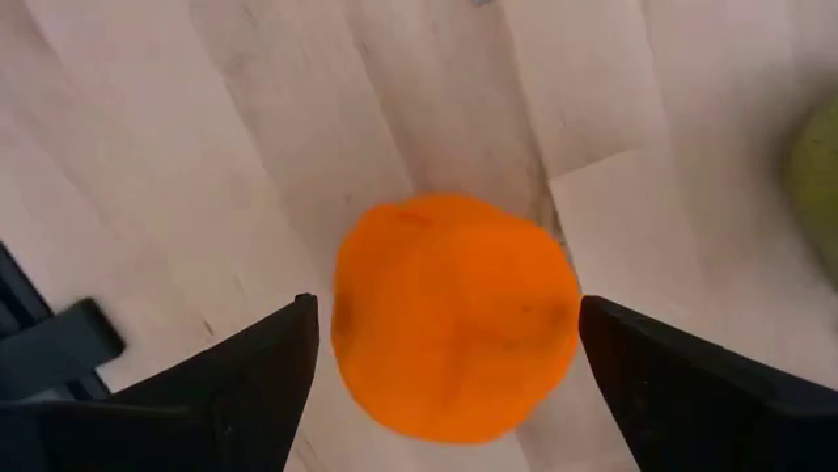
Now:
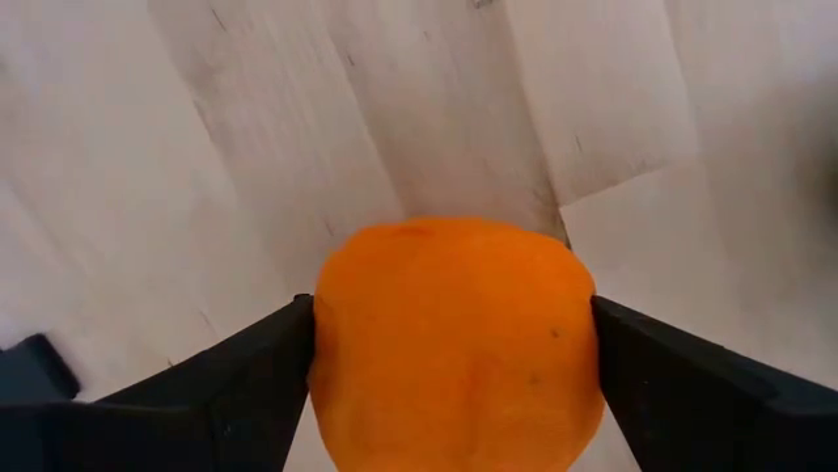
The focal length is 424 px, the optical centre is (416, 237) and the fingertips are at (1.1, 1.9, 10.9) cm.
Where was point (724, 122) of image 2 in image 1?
[688, 109]
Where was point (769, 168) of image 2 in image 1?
[726, 148]
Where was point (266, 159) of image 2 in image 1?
[292, 139]
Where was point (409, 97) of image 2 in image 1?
[417, 83]
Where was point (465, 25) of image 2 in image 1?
[467, 22]
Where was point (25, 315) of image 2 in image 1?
[74, 281]
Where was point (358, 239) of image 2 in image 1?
[368, 221]
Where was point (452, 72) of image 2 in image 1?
[455, 63]
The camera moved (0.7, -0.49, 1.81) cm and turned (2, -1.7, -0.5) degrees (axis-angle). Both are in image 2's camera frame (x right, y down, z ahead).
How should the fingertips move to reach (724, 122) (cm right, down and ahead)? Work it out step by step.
Match in image 1: (688, 109)
Lens distortion: small
With the camera's turn undone = (688, 109) rotated by (-2, 1.7, 0.5) degrees = (704, 125)
Parallax in x = 704 - 724 = -20 px
Pixels from centre = 704 - 416 = 288 px
Depth = (focal length × move right - pixels from centre × move ahead) / parallax = (424 × 0.7 - 288 × 1.81) / (-20) = (296.8 - 521.28) / (-20) = -224.48 / (-20) = 11.2 cm
Right of the camera = (x - centre x) × depth / focal length = (724 - 416) × 11.2 / 424 = 8.1 cm
Down from the camera = (y - centre y) × depth / focal length = (122 - 237) × 11.2 / 424 = -3.0 cm
From the fingertips = (right, down, depth) - fingertips = (8.1, -3.0, 11.2) - (1.1, 1.9, 10.9) = (7.0, -4.9, 0.3) cm
Between the fingers? no
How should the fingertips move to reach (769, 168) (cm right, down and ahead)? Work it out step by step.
Match in image 1: (726, 148)
Lens distortion: small
With the camera's turn undone = (726, 148) rotated by (-2, 1.7, 0.5) degrees = (744, 164)
Parallax in x = 744 - 769 = -25 px
Pixels from centre = 744 - 416 = 328 px
Depth = (focal length × move right - pixels from centre × move ahead) / parallax = (424 × 0.7 - 328 × 1.81) / (-25) = (296.8 - 593.68) / (-25) = -296.88 / (-25) = 11.9 cm
Right of the camera = (x - centre x) × depth / focal length = (769 - 416) × 11.9 / 424 = 9.9 cm
Down from the camera = (y - centre y) × depth / focal length = (168 - 237) × 11.9 / 424 = -1.9 cm
From the fingertips = (right, down, depth) - fingertips = (9.9, -1.9, 11.9) - (1.1, 1.9, 10.9) = (8.8, -3.8, 1.0) cm
Between the fingers? no
